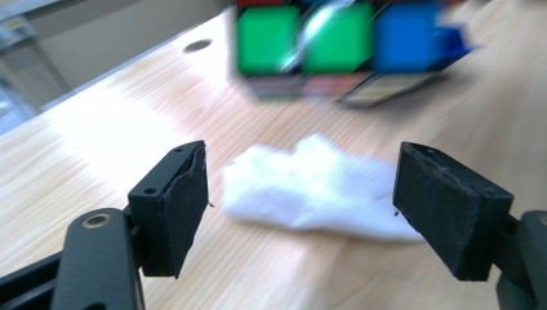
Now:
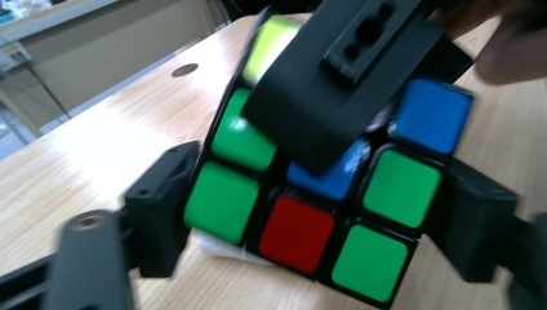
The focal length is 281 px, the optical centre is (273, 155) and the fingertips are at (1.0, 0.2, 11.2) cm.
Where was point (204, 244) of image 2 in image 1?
[232, 208]
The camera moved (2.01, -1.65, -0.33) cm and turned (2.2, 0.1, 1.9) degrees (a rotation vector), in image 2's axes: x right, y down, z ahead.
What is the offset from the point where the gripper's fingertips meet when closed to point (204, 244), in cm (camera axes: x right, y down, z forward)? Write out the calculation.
Match in image 1: (232, 208)
Lens distortion: small
Corrected for the turn = (232, 208) rotated by (-2.2, -0.1, -1.9) degrees = (233, 221)
Parallax in x = 233 - 204 = 29 px
Pixels from centre = 233 - 273 = -40 px
Depth = (focal length * move right - pixels from centre * move ahead) / parallax = (281 * 2.01 - (-40) * (-0.33)) / 29 = (564.81 - 13.2) / 29 = 551.61 / 29 = 19.0 cm
Right of the camera = (x - centre x) * depth / focal length = (204 - 273) * 19.0 / 281 = -4.7 cm
Down from the camera = (y - centre y) * depth / focal length = (244 - 155) * 19.0 / 281 = 6.0 cm
From the fingertips = (right, down, depth) - fingertips = (-4.7, 6.0, 19.0) - (1.0, 0.2, 11.2) = (-5.7, 5.8, 7.8) cm
Between the fingers? no
